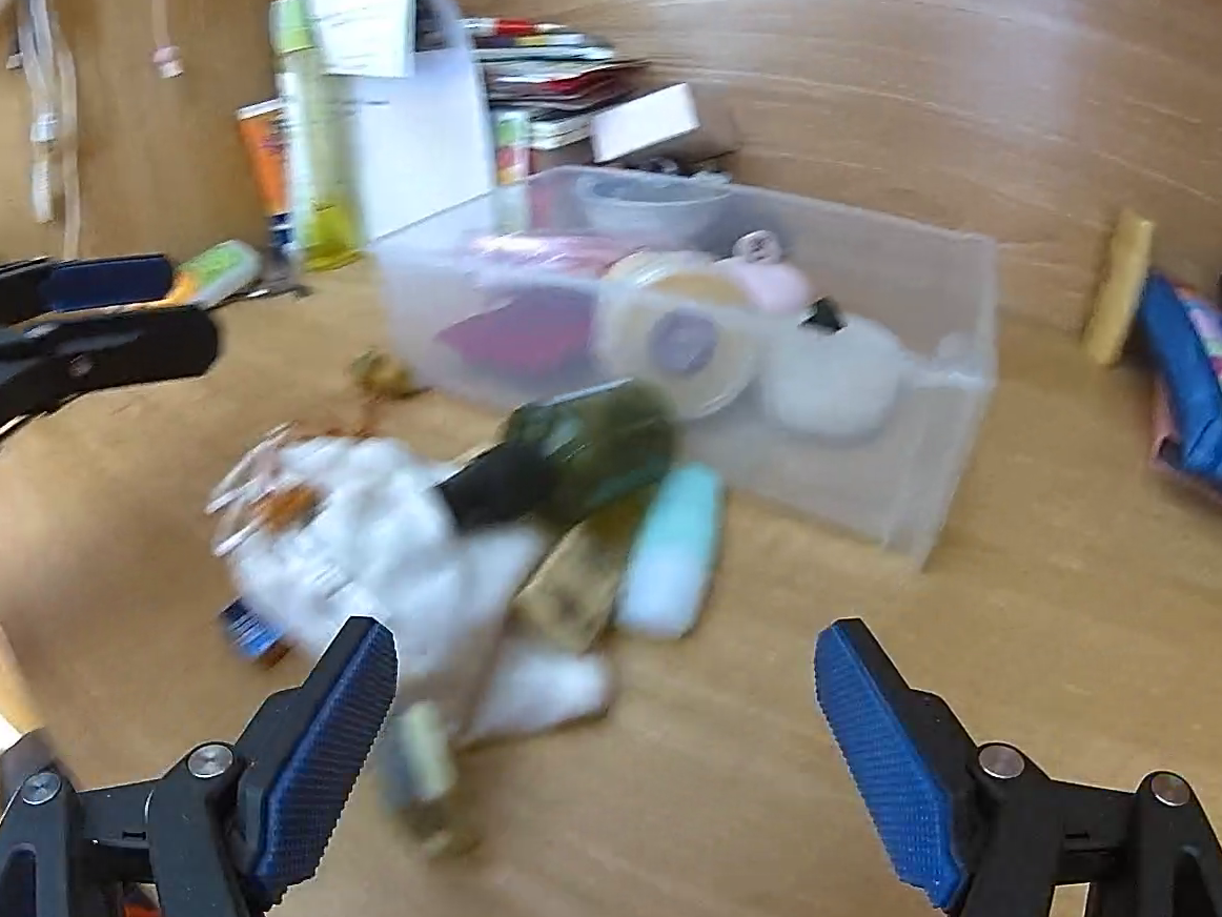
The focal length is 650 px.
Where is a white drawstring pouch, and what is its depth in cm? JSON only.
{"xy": [381, 549], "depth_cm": 14.3}
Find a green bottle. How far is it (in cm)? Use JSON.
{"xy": [573, 453], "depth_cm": 19.3}
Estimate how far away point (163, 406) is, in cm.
31.0
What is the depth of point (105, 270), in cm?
18.3
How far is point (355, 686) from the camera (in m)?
0.088
